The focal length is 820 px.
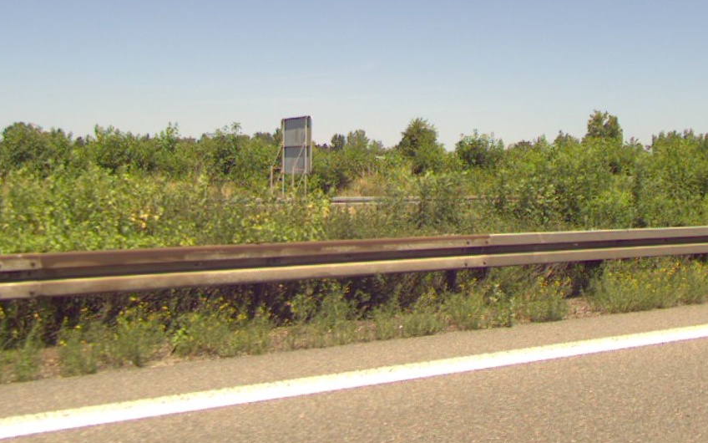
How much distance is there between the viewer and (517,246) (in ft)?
26.2

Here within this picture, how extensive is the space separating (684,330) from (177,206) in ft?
15.1

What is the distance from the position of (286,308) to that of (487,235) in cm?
200

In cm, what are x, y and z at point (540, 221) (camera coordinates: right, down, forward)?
(196, -1, 872)

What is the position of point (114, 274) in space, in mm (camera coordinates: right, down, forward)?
(-1735, 361, 6006)

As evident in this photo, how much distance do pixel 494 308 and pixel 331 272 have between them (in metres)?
1.55

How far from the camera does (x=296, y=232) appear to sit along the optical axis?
689 centimetres

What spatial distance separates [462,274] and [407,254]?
3.00ft

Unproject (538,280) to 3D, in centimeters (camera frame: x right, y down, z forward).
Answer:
(173, 52, 779)

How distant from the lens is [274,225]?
6.77 m

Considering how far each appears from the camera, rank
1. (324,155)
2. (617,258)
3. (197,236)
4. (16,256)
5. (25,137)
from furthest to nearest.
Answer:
1. (324,155)
2. (25,137)
3. (617,258)
4. (197,236)
5. (16,256)

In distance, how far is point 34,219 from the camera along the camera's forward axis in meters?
6.21

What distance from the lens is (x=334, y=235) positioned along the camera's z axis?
6894 mm

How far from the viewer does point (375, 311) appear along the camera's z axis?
6860 mm

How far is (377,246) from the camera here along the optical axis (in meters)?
7.15

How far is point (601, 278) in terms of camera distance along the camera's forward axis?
828cm

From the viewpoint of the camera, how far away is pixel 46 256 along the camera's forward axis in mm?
5742

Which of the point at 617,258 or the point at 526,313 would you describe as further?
the point at 617,258

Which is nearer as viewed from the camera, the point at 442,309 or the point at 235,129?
the point at 442,309

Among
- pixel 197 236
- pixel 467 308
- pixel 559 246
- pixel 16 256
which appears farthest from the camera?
pixel 559 246

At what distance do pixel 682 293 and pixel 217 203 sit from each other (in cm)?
486

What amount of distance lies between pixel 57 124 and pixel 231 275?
100 ft

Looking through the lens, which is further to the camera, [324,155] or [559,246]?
[324,155]
